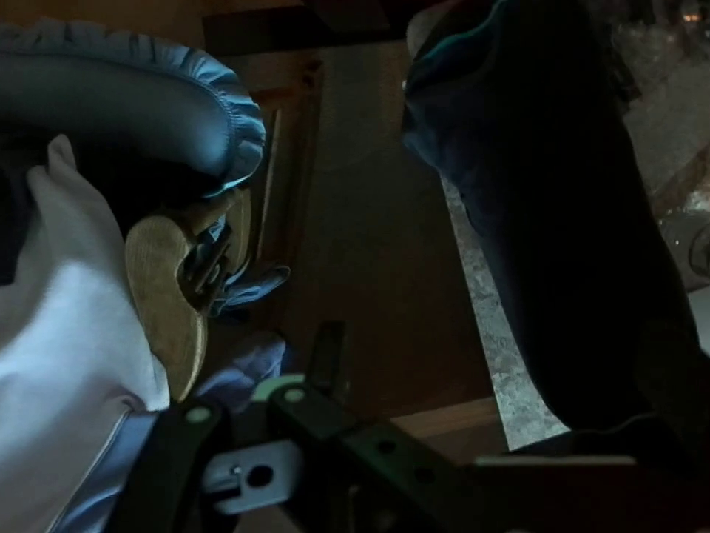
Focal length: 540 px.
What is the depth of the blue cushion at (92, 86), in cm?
70.0
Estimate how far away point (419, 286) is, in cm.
121.6
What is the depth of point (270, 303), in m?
1.20
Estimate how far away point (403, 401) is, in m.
1.28
